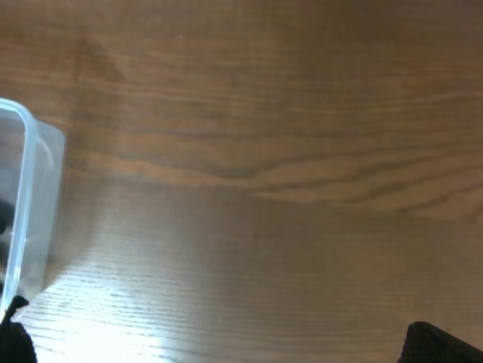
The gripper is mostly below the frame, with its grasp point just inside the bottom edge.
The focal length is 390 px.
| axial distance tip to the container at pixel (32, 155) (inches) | 6.9 |
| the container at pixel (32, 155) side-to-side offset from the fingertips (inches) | left 4.8 |
